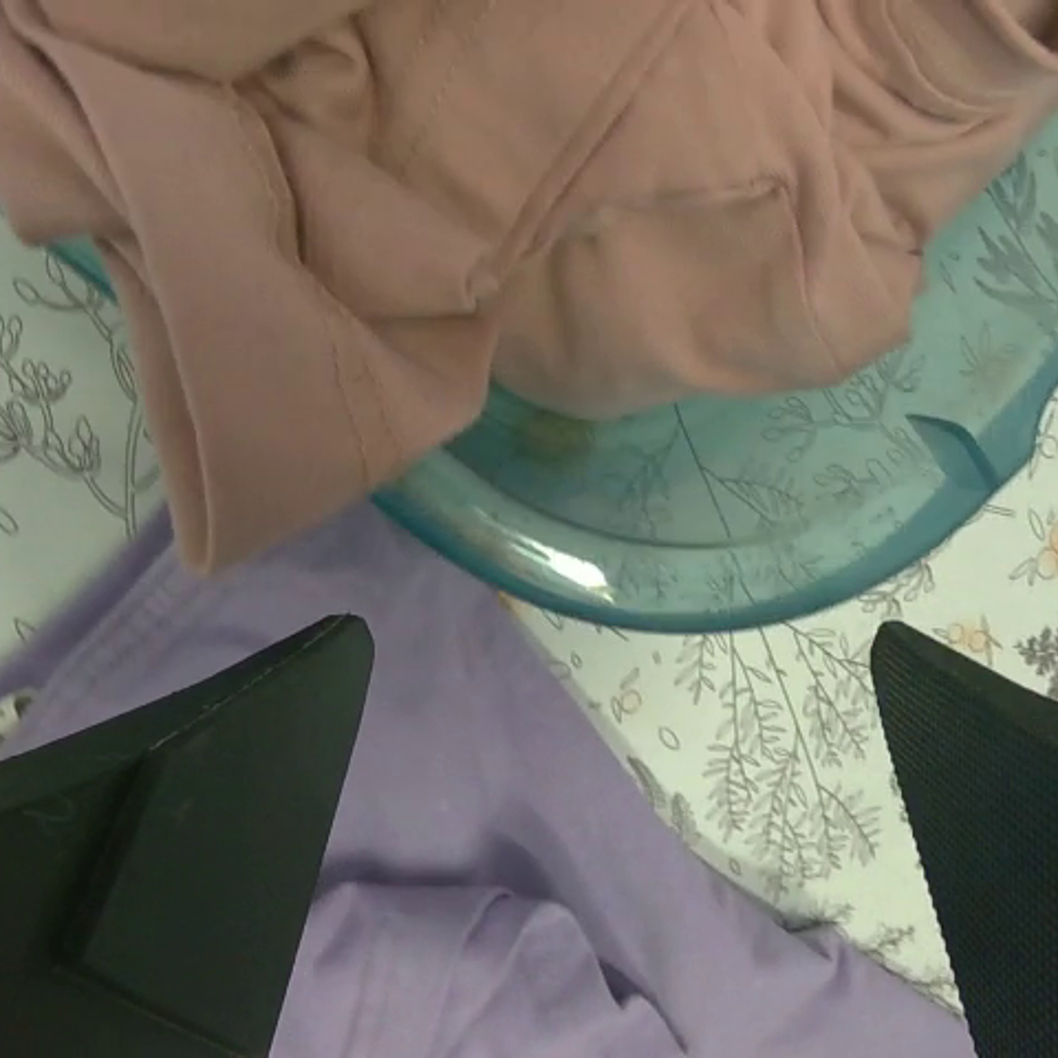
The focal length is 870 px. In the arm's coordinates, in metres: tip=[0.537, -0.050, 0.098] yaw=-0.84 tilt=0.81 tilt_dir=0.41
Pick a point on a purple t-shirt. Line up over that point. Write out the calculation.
Purple t-shirt: at (510, 909)
Where the gripper would land: (613, 641)
Gap right in the image ~ -0.003 m
Gap up in the image ~ -0.092 m
Image right, in the arm's axes = (cos(yaw), sin(yaw)) = (cos(-0.84), sin(-0.84)) = (0.667, -0.745)
Image up, in the arm's axes = (-sin(yaw), cos(yaw)) = (0.745, 0.667)
Move = gap right * image right + gap up * image up = -0.003 * (0.667, -0.745) + (-0.092) * (0.745, 0.667) = (-0.071, -0.059) m
Target = tip + move = (0.537, -0.050) + (-0.071, -0.059) = (0.466, -0.109) m
Distance to move = sqrt((-0.071)**2 + (-0.059)**2) = 0.092 m
Lined up before moving (within 0.02 m)? 0.092 >= 0.02, so no
